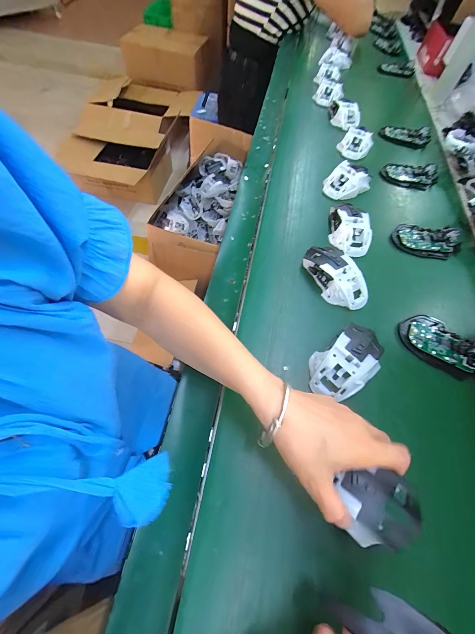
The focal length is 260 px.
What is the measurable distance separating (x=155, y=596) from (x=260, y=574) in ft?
0.31

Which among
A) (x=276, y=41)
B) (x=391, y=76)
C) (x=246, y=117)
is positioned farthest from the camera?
(x=246, y=117)

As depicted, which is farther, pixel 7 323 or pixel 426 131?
pixel 426 131

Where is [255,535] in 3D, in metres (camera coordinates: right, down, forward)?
(0.019, 0.221, 0.264)

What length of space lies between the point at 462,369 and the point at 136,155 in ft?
5.61

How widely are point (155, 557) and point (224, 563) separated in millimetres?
65

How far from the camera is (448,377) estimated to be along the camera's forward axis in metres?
0.35

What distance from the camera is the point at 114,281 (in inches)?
9.63

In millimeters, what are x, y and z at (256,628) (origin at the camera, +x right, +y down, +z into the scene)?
(16, 264, 222)

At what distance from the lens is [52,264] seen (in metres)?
0.18

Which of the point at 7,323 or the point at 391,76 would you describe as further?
the point at 391,76

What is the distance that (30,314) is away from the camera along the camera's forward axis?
174mm

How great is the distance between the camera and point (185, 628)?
0.22 m

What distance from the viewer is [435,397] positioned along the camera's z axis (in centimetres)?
33.9

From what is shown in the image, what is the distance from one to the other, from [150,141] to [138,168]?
23.3 centimetres

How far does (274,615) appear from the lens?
22.6 cm

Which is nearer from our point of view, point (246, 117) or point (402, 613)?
point (402, 613)

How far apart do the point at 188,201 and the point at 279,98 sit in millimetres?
407

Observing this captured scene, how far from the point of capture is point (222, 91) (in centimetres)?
112.3

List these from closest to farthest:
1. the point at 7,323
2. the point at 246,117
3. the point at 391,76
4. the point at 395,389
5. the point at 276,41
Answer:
1. the point at 7,323
2. the point at 395,389
3. the point at 391,76
4. the point at 276,41
5. the point at 246,117

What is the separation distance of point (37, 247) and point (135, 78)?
8.073 feet

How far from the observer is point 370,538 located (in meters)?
0.22

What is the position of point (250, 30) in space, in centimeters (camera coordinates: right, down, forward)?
(4.5, -96.6, 88.1)
